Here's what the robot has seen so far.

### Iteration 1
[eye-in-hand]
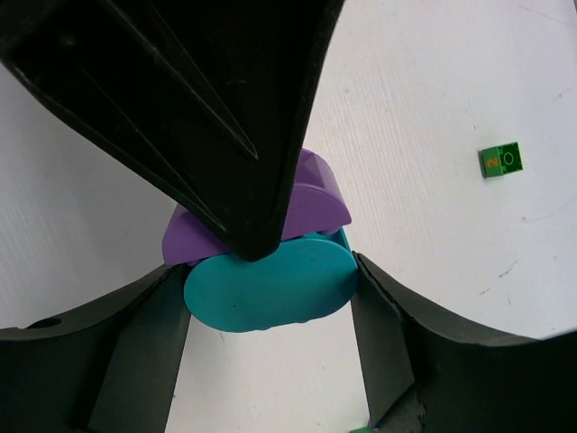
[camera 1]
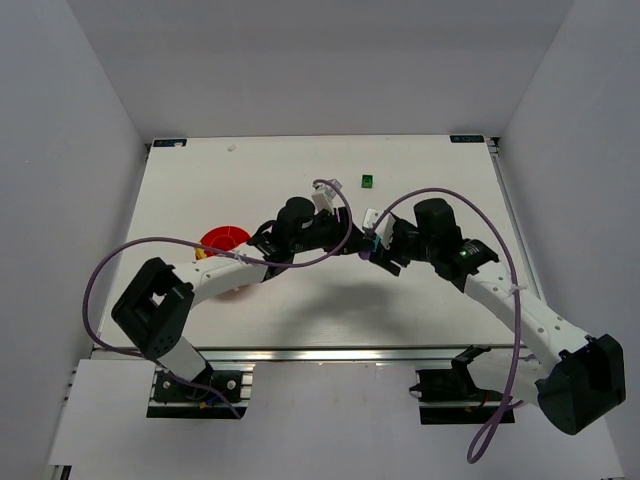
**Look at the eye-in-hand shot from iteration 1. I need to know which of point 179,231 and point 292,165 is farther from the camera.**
Point 179,231.

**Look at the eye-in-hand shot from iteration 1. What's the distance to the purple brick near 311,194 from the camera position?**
Roughly 11 centimetres.


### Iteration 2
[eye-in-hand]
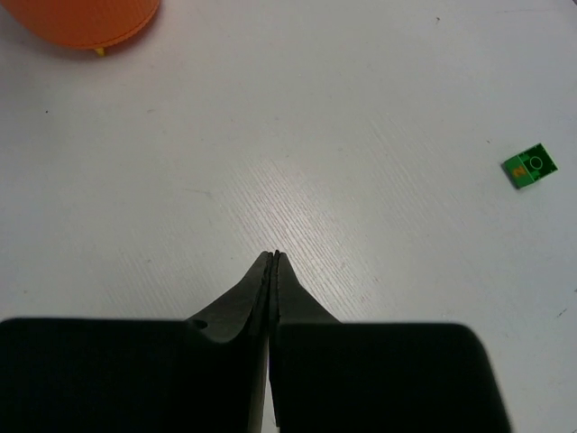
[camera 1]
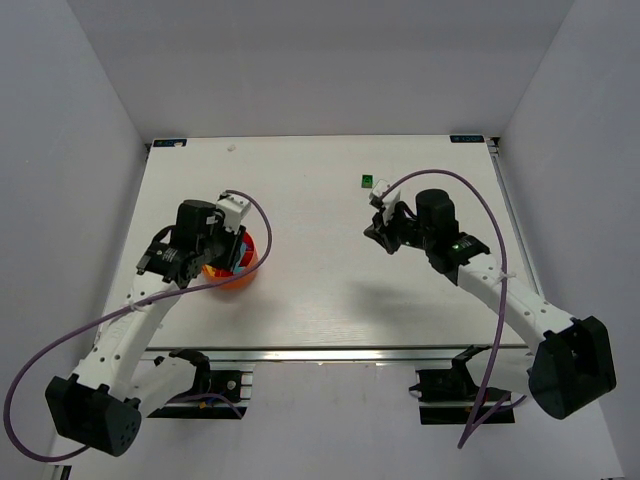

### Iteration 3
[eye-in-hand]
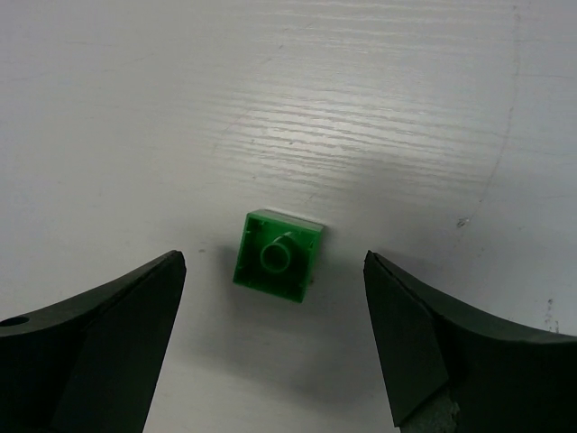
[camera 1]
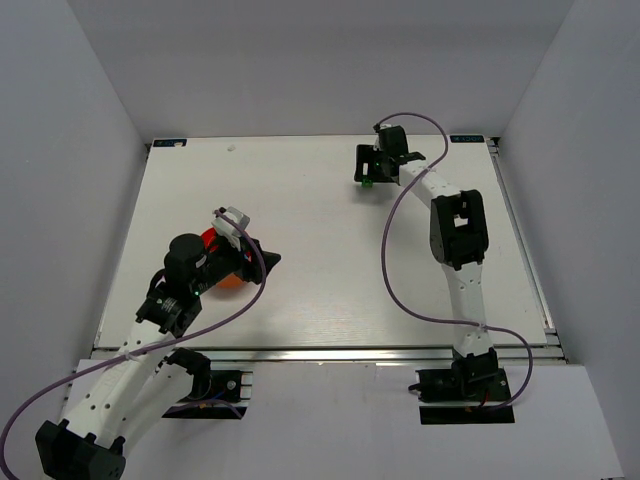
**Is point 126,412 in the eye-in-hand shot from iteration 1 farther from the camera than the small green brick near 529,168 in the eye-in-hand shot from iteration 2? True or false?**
False.

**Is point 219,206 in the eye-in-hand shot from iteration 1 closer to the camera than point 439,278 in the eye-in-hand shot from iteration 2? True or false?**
True.

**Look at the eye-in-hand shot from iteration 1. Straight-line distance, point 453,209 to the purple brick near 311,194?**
Roughly 32 centimetres.

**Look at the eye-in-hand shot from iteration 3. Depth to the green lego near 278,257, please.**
Roughly 15 centimetres.

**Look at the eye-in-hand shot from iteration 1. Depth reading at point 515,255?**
Roughly 40 centimetres.

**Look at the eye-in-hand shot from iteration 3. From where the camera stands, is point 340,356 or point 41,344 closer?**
Point 41,344.

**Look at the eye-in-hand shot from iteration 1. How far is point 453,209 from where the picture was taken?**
Roughly 38 centimetres.

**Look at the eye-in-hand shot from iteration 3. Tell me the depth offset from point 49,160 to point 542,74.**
Roughly -5 centimetres.

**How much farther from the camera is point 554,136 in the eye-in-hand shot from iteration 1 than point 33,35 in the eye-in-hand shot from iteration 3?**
24 centimetres.

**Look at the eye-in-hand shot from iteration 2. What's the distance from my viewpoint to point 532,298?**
Roughly 33 centimetres.

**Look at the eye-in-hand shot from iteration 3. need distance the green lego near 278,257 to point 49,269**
Roughly 15 centimetres.

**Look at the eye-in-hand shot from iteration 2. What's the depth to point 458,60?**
Roughly 39 centimetres.

